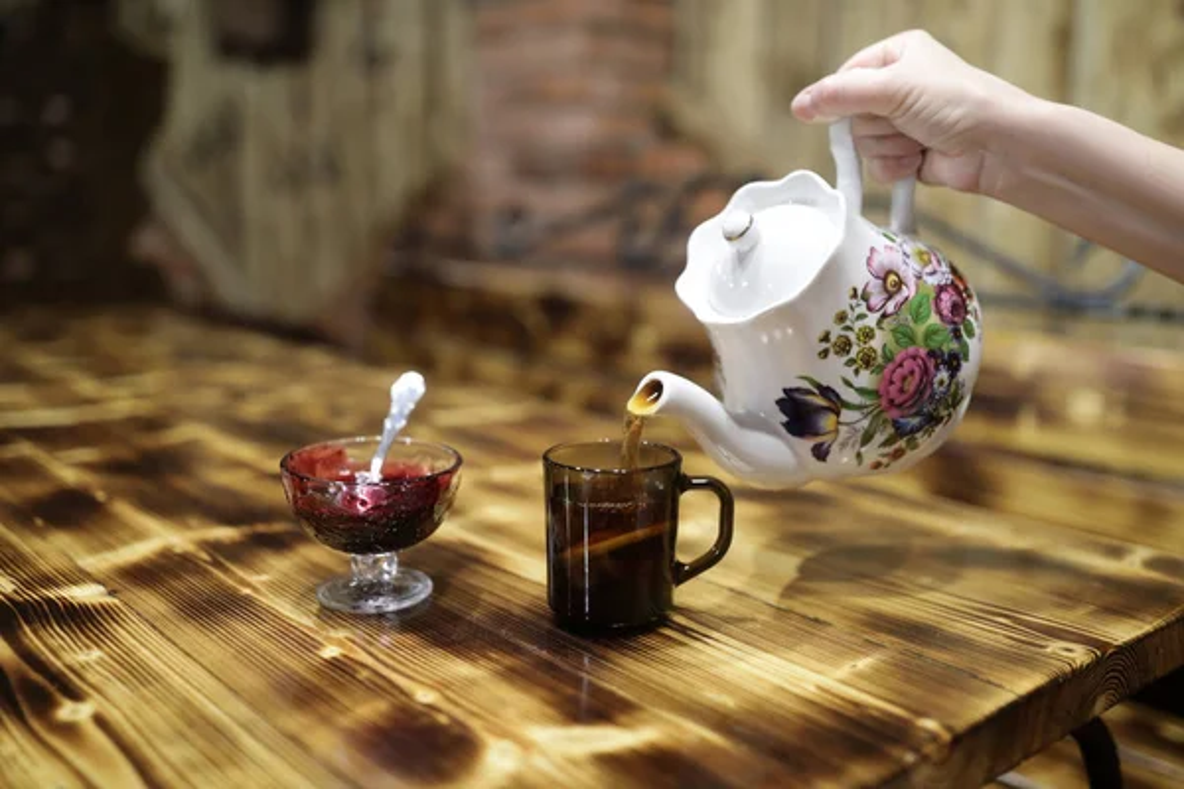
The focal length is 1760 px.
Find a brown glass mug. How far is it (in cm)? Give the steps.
Position in the image: (620, 533)
Opposite edges: (602, 630), (644, 442)
Size in pixels = sqrt((644 - 602)^2 + (630 - 442)^2) = 193 px
True size ≈ 10.1 cm
Distance from the camera = focal length * true size / size in pixels = 1760 * 10.1 / 193 = 92.1 cm
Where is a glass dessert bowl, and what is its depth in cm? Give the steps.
Position in the image: (371, 513)
Opposite edges: (366, 436), (379, 612)
Size in pixels = sqrt((379 - 366)^2 + (612 - 436)^2) = 176 px
True size ≈ 9.7 cm
Distance from the camera = focal length * true size / size in pixels = 1760 * 9.7 / 176 = 97.0 cm
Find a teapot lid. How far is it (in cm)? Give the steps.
Position in the image: (762, 247)
Opposite edges: (687, 304), (835, 190)
Size in pixels = sqrt((835 - 687)^2 + (304 - 190)^2) = 187 px
True size ≈ 10.3 cm
Distance from the camera = focal length * true size / size in pixels = 1760 * 10.3 / 187 = 96.9 cm
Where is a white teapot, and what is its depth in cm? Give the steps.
Position in the image: (819, 334)
Opposite edges: (804, 484), (843, 121)
Size in pixels = sqrt((843 - 804)^2 + (484 - 121)^2) = 365 px
True size ≈ 20.0 cm
Distance from the camera = focal length * true size / size in pixels = 1760 * 20.0 / 365 = 96.4 cm
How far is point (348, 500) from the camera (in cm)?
94.8
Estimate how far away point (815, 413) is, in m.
0.963
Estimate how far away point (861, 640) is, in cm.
92.8
